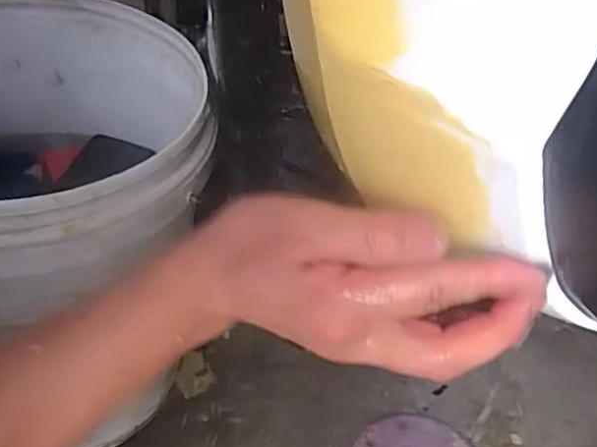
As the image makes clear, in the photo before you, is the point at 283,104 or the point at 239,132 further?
the point at 239,132

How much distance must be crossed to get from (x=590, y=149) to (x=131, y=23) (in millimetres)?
486

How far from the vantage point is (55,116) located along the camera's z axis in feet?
2.191

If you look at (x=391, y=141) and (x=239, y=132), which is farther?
(x=239, y=132)

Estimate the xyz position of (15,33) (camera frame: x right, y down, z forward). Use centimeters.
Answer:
(-27.3, -18.2, 59.8)

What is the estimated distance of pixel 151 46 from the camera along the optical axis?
0.590 metres

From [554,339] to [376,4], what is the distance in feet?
2.255

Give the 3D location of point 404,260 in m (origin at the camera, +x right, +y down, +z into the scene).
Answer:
(0.044, 0.016, 0.261)

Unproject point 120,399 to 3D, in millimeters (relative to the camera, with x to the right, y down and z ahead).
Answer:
(-93, 92, 322)

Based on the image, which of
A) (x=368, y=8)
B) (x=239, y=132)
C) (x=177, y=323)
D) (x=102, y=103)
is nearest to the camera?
(x=368, y=8)

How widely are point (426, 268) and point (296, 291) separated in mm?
55

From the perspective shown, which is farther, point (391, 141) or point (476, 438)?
point (476, 438)

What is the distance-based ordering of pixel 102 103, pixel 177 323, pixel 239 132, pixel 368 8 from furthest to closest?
1. pixel 102 103
2. pixel 239 132
3. pixel 177 323
4. pixel 368 8

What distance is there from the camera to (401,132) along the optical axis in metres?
0.252

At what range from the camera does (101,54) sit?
61.7 centimetres

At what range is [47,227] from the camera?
398 mm

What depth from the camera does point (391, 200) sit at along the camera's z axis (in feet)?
0.915

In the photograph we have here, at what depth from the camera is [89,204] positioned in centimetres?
40.4

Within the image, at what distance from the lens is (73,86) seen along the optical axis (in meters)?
0.644

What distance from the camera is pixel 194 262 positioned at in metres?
0.291

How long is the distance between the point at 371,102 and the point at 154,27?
1.273 ft

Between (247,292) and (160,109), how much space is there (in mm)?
406

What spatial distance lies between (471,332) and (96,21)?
493mm
